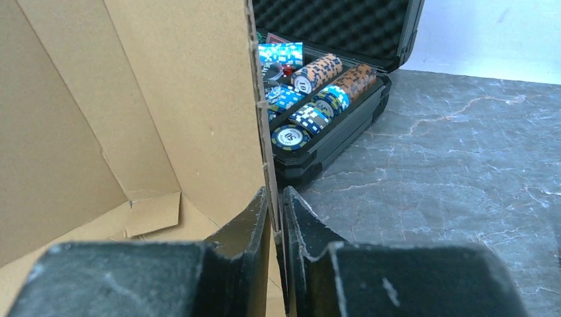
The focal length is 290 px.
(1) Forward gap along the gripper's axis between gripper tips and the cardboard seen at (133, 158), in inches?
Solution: 3.8 inches
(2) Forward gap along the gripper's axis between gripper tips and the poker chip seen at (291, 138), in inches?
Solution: 5.1 inches
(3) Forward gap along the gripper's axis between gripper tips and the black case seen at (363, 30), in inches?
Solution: 11.8 inches
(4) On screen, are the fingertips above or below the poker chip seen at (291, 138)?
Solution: Below
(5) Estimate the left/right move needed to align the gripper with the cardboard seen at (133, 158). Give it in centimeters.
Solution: Left by 14.1 centimeters
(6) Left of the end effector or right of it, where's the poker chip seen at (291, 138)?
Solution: Right
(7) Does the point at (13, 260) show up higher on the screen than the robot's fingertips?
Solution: No
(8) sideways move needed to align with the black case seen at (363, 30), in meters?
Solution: Right by 0.116 meters
